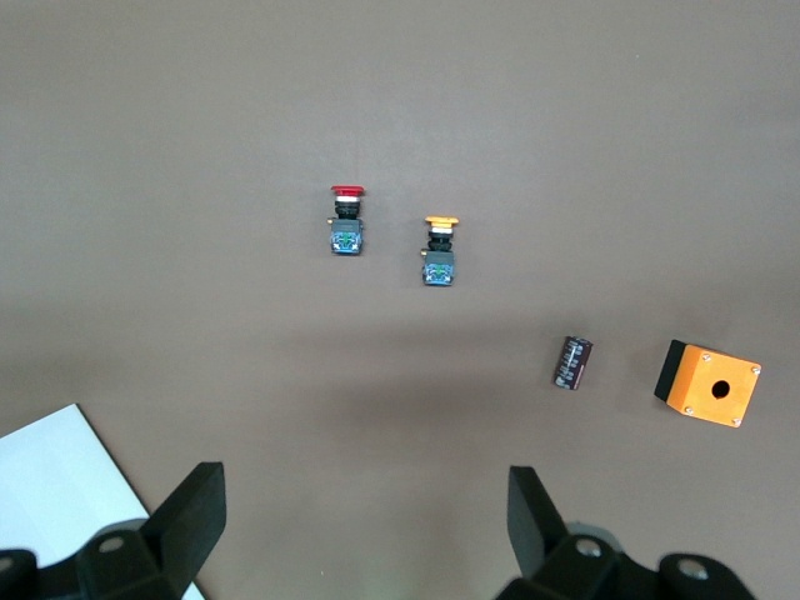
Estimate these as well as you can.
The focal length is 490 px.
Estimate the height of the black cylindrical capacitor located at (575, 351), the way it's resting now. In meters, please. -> 0.030
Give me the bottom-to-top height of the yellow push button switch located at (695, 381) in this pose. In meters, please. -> 0.065
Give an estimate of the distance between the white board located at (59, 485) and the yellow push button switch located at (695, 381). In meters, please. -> 0.732
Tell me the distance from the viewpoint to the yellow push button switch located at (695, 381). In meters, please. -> 0.547
